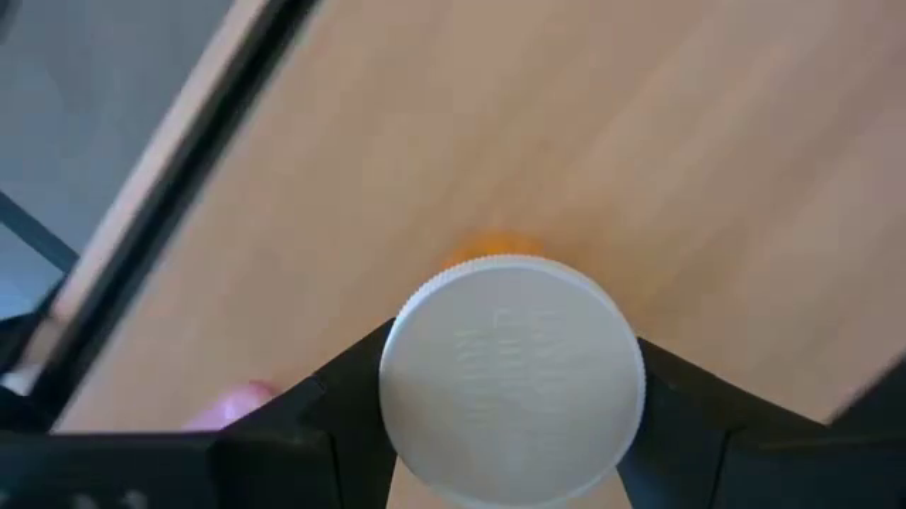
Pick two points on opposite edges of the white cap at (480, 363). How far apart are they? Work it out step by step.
Real size ≈ 4.3 cm
Endpoints: (400, 309), (621, 458)
Size in the image = √((621 − 400)² + (458 − 309)²) = 267 px
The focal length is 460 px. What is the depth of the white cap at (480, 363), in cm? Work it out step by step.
Depth = focal length × real size / size in the image = 460 × 4.3 / 267 = 7.4 cm
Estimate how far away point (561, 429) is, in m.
0.072
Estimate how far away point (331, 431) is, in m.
0.060
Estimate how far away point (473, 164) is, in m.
0.137
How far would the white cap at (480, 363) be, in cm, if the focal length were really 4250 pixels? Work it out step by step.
Depth = focal length × real size / size in the image = 4250 × 4.3 / 267 = 68.4 cm
